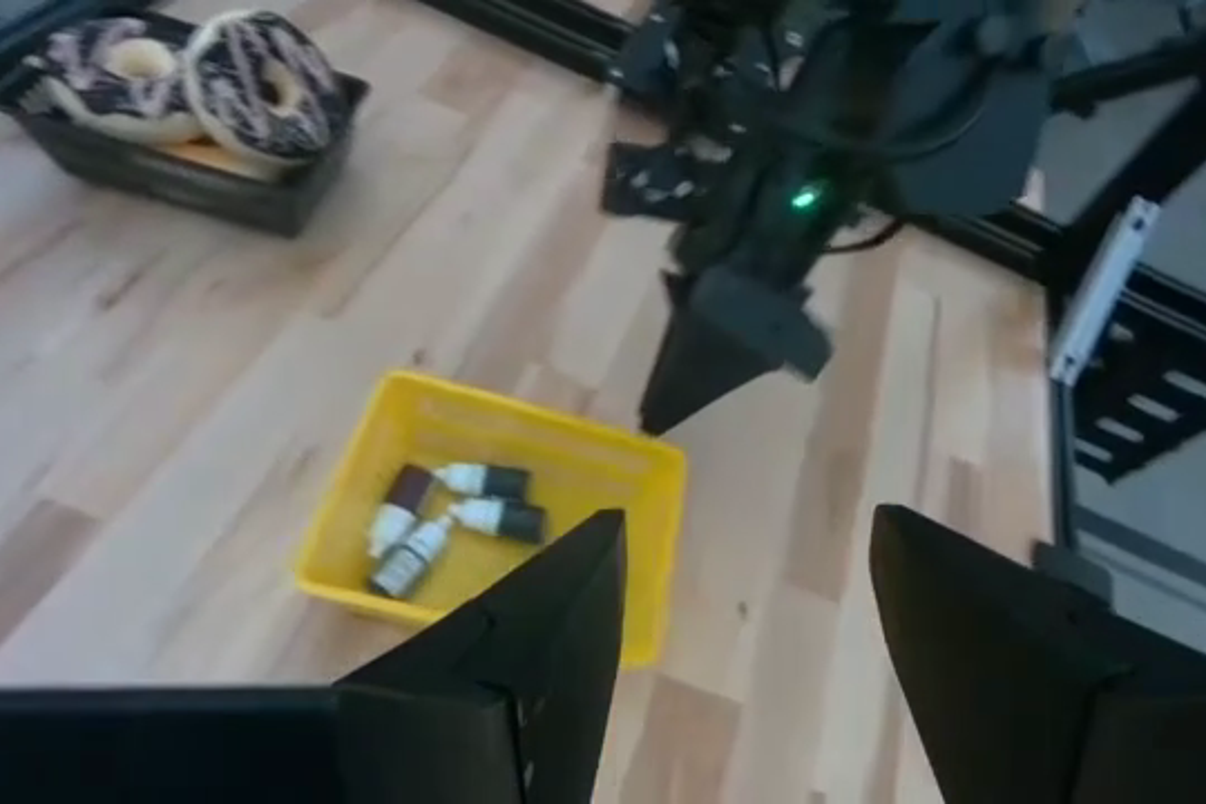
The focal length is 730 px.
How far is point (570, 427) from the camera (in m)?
0.377
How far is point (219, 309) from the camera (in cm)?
40.2
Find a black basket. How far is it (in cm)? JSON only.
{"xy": [269, 204], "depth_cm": 41.7}
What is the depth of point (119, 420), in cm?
35.4
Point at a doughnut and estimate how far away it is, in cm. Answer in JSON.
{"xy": [264, 85], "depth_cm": 40.4}
